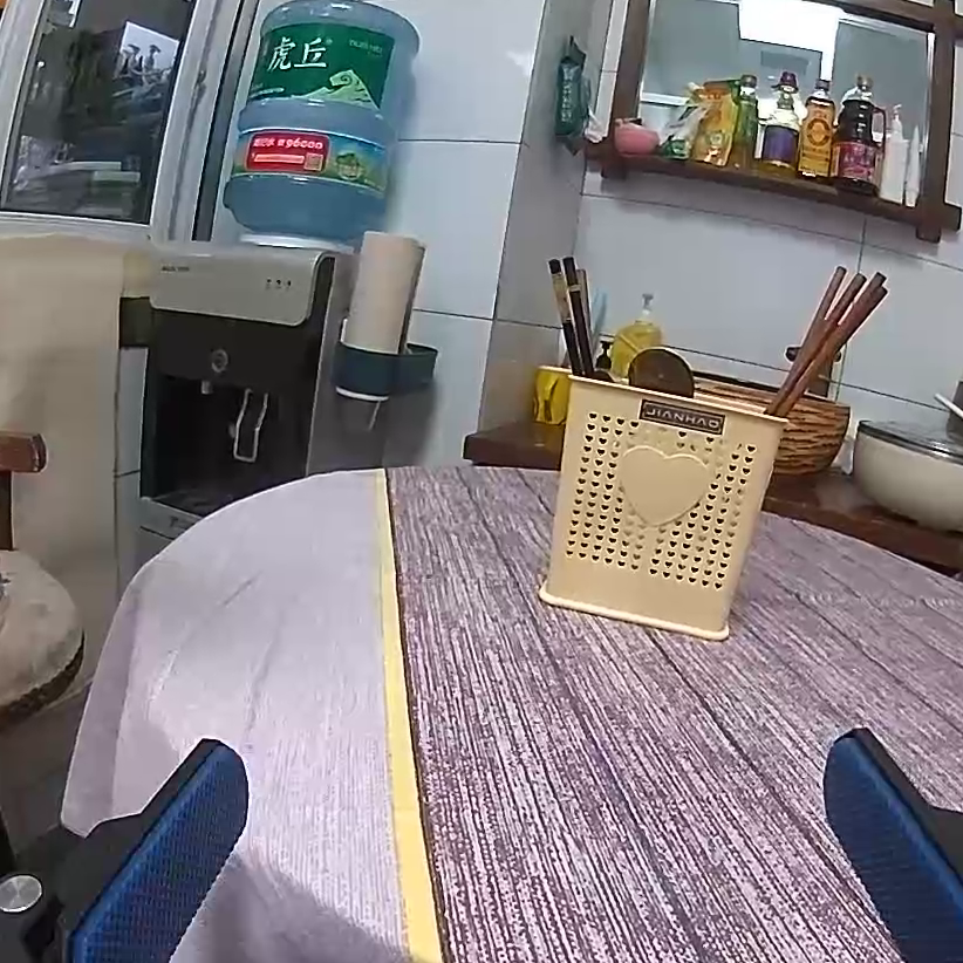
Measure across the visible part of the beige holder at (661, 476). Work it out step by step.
Actual size ~ 12.9 cm
Opposite edges: (560, 484), (755, 527)
Size in pixels = sqrt((755 - 560)**2 + (527 - 484)**2) = 200 px
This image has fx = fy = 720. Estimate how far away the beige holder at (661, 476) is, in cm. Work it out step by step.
Distance = focal length * actual size / size in pixels = 720 * 12.9 / 200 = 46.4 cm
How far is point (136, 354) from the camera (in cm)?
97.4
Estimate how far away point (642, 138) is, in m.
1.24
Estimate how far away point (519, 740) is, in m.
0.32
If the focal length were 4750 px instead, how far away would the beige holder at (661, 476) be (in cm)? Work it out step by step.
Distance = focal length * actual size / size in pixels = 4750 * 12.9 / 200 = 306.4 cm
